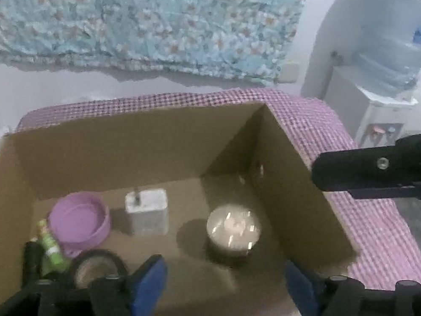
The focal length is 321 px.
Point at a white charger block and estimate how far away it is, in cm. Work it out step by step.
Location: (146, 213)
Opposite edges: (126, 213), (168, 211)
Size in pixels = sqrt((168 - 126)^2 + (213 - 211)^2) = 42 px
Physical size ≈ 4.3 cm
Distance from the camera = focal length * physical size / size in pixels = 321 * 4.3 / 42 = 32.9 cm
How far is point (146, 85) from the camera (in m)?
0.971
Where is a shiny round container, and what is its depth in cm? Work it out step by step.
Location: (233, 233)
Opposite edges: (208, 218), (256, 242)
Size in pixels = sqrt((256 - 208)^2 + (242 - 218)^2) = 54 px
Physical size ≈ 5.5 cm
Distance from the camera = focal length * physical size / size in pixels = 321 * 5.5 / 54 = 32.7 cm
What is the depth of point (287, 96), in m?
0.573
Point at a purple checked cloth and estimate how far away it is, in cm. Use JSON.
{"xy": [373, 230], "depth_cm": 39.4}
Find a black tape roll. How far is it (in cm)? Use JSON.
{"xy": [95, 267], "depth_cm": 30.0}
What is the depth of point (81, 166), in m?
0.336
